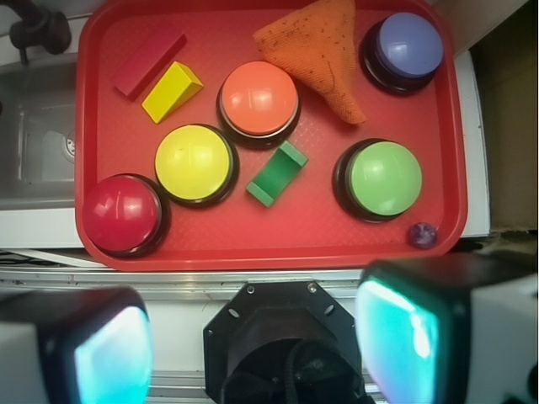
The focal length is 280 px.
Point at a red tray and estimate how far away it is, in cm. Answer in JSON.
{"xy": [100, 109], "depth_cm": 29.4}
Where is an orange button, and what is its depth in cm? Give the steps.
Location: (258, 98)
Endpoints: (237, 68), (281, 126)
Apparent size = √((281 − 237)² + (126 − 68)²) = 73 px
Actual size ≈ 6.9 cm
Depth = focal length × actual size ÷ apparent size = 280 × 6.9 ÷ 73 = 26.5 cm
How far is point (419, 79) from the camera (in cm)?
27.3
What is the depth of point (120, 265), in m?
0.281
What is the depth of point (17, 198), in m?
0.307
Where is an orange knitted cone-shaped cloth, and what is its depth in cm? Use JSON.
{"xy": [324, 51], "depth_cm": 24.4}
